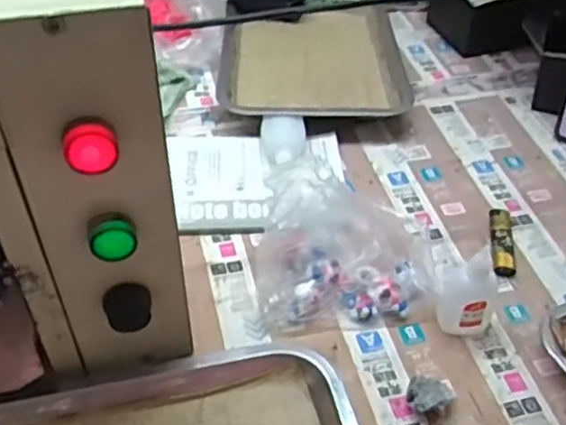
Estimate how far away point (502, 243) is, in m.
0.618
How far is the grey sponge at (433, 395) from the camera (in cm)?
50.2
